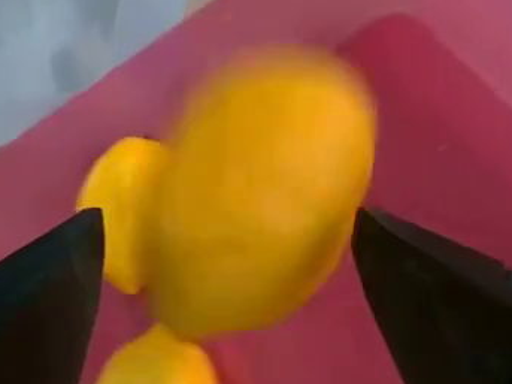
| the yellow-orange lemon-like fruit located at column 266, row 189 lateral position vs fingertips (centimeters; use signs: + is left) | -0.6 |
